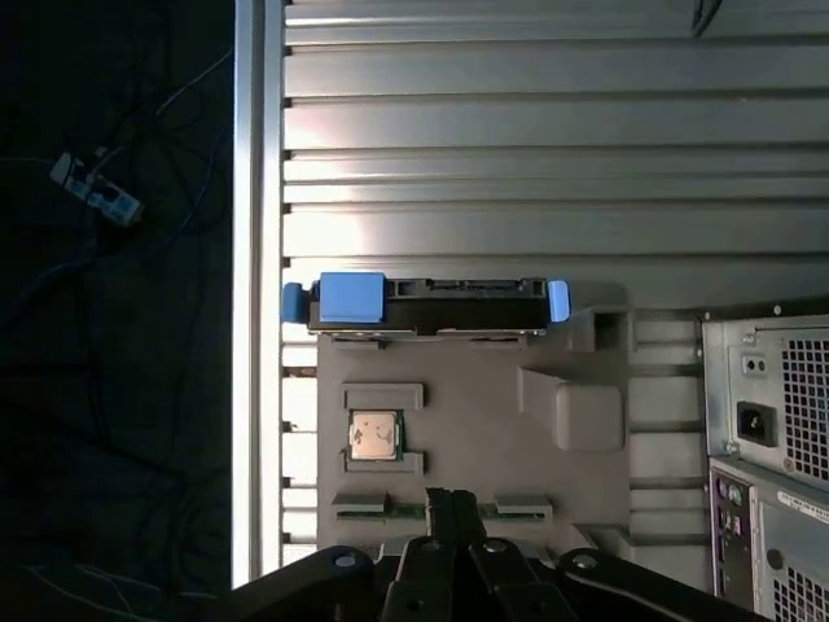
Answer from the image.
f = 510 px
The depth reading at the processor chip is 35.1 cm.
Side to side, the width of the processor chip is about 3.5 cm.
